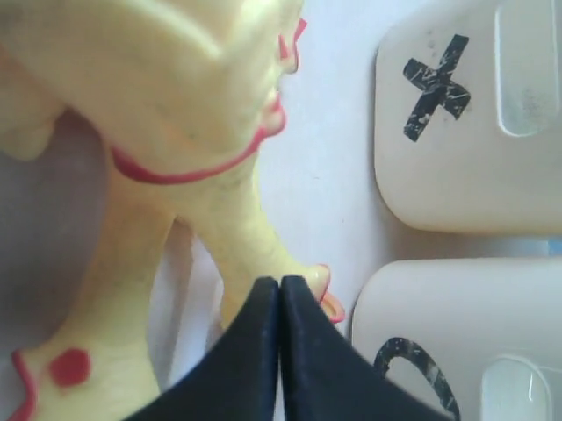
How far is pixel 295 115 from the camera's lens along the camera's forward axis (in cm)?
26.5

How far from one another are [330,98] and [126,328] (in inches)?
7.51

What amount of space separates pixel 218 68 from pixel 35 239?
0.137 meters

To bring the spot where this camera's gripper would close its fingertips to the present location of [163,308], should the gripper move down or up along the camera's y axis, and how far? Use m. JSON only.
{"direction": "down", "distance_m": 0.023}

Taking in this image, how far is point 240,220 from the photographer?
0.143m

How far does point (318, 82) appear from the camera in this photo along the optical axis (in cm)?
27.9

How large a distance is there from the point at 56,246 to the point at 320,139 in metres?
0.162

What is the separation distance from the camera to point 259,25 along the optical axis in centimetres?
8.4

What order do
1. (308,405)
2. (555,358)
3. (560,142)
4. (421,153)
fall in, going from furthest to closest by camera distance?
(421,153) > (560,142) > (555,358) > (308,405)

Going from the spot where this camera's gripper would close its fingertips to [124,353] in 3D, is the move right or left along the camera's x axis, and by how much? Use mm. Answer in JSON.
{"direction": "left", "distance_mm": 54}

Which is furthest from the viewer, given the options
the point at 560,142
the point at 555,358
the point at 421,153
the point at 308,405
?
the point at 421,153

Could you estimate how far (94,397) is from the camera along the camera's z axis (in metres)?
0.145

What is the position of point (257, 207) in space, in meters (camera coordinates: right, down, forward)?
(-0.008, 0.005, 0.150)

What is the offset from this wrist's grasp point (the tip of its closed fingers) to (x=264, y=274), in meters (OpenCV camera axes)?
(-0.005, -0.001, 0.044)

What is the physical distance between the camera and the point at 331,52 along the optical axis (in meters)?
0.289

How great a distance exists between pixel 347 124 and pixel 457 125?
72 millimetres

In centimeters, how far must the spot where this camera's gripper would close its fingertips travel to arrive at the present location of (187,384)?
5.3

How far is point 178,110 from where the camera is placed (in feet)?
0.282

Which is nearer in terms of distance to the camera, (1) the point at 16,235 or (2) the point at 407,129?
(1) the point at 16,235

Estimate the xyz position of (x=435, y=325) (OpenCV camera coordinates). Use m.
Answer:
(0.080, 0.069, 0.223)

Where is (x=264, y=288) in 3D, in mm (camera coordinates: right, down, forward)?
(-4, 24, 106)

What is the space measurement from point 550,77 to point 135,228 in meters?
0.195

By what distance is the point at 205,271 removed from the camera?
0.196 metres

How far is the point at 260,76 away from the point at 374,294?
0.203 m

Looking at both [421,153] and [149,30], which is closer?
[149,30]

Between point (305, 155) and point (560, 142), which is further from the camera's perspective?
point (305, 155)

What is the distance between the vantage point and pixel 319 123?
10.87 inches
